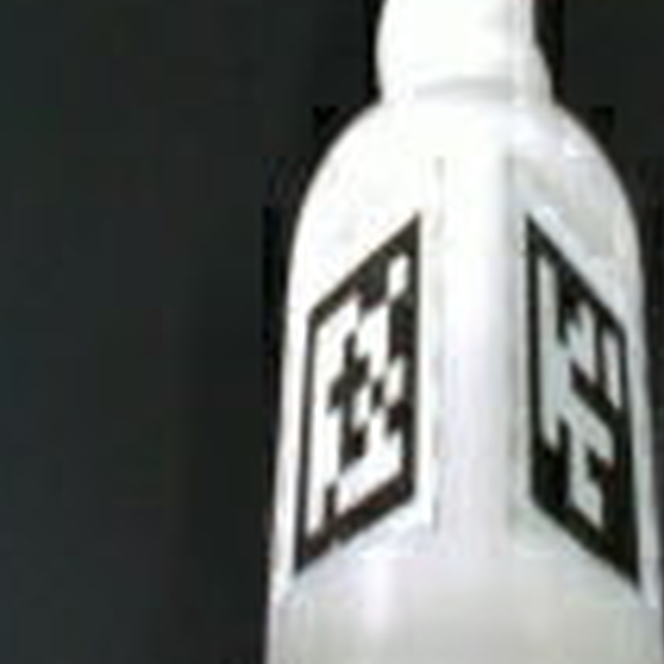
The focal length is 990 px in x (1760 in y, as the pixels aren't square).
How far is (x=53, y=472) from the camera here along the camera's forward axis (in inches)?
5.76

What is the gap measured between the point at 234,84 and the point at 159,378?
0.030 m

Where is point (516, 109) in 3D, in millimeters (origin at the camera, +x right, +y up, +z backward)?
(21, 14, -110)

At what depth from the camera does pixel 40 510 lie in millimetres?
145

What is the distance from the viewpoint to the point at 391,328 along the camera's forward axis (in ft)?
0.352

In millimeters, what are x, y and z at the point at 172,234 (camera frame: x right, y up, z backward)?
(-25, 9, -154)

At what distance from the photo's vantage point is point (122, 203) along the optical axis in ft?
0.510

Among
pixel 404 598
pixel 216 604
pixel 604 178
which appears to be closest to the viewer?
pixel 404 598

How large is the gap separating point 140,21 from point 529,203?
0.078 metres

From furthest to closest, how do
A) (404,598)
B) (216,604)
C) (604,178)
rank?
1. (216,604)
2. (604,178)
3. (404,598)

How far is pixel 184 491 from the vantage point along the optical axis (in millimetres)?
146

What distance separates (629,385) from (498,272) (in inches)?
0.87

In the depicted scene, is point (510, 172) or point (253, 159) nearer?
point (510, 172)

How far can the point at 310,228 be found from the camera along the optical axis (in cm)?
12.1

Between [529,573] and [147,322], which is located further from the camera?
[147,322]

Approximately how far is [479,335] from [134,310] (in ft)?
0.221

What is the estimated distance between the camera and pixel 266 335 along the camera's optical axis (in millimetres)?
151

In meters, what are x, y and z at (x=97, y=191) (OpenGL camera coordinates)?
(-0.037, 0.012, -0.156)

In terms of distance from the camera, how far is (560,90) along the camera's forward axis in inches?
6.31

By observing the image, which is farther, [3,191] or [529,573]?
[3,191]

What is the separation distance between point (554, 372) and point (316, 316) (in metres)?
0.030

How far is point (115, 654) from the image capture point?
14.1 centimetres
